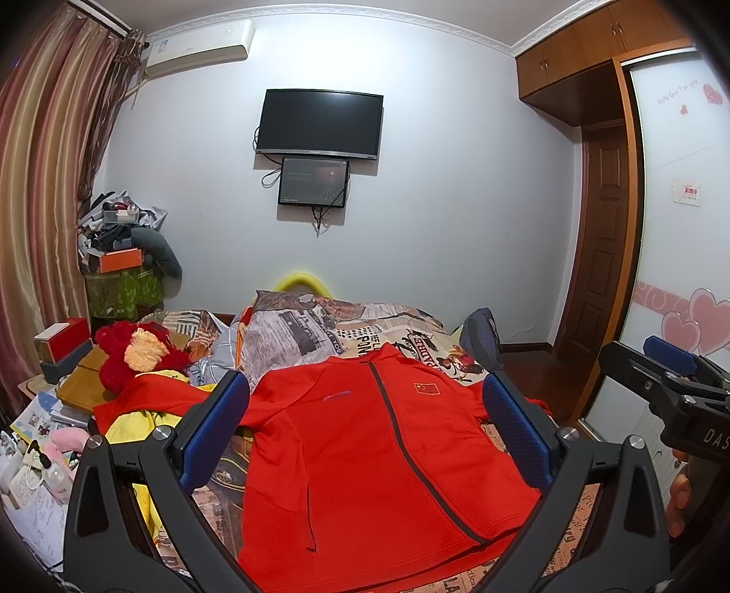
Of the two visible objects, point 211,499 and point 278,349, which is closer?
point 211,499

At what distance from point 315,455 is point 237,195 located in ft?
5.183

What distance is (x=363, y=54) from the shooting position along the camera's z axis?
4.404ft

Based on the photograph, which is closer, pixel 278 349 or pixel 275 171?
pixel 278 349

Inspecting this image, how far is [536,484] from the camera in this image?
63 mm

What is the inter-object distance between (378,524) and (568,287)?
2.445 m

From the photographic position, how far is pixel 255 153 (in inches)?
57.77

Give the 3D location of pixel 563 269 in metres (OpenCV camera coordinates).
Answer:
(1.735, -0.221, 1.978)

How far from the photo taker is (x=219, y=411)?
0.089 meters

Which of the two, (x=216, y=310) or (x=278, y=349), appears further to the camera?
(x=216, y=310)

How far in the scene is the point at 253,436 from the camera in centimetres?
46.3

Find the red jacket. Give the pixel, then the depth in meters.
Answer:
(365, 465), 0.389 meters

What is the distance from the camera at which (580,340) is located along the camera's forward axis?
172.9 cm

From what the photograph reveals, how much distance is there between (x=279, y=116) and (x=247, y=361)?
1.418 m

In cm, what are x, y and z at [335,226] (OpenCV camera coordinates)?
(-17.6, -41.3, 166.3)

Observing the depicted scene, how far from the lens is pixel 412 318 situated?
3.370ft

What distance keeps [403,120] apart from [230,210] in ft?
4.031

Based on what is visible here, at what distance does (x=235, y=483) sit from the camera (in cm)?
33.0
